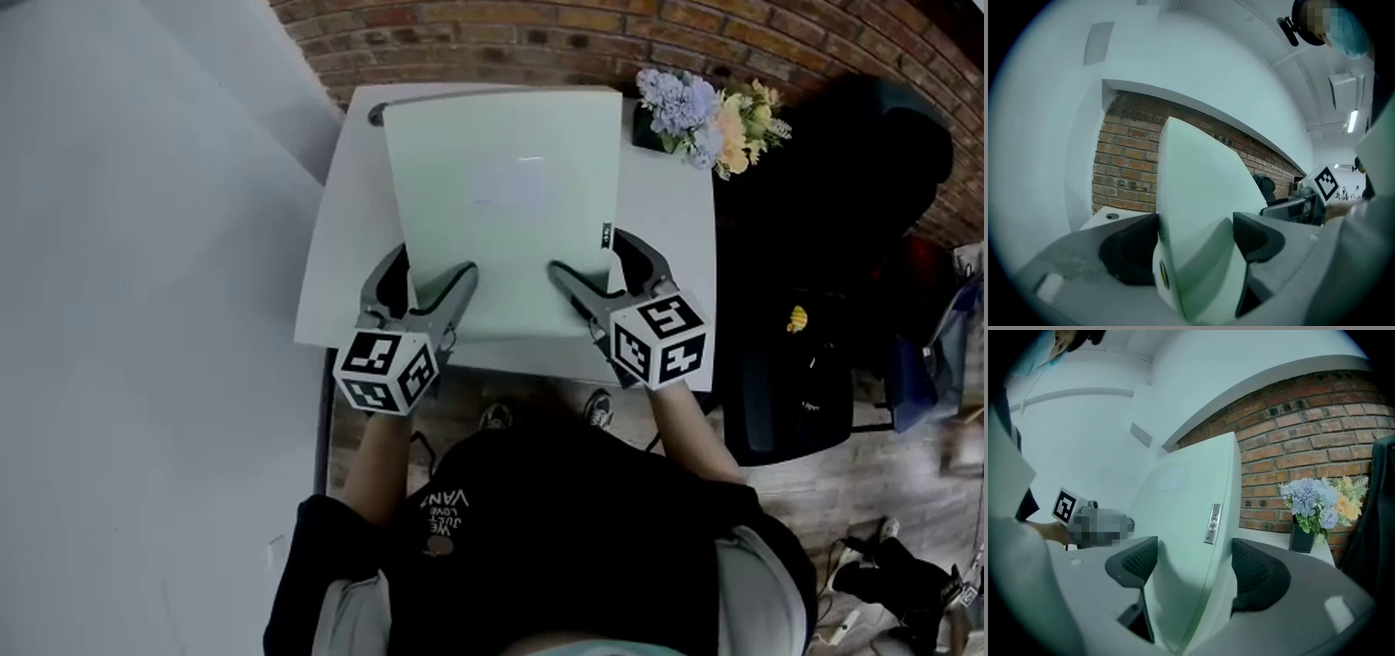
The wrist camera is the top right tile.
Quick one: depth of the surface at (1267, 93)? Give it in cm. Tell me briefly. Along the camera's viewing axis, the surface at (1267, 93) is 73 centimetres out.
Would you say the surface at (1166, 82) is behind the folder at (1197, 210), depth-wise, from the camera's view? yes
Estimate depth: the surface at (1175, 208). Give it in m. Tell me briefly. The camera is separated from the surface at (1175, 208) by 0.07 metres.
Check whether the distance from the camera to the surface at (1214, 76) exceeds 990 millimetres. no
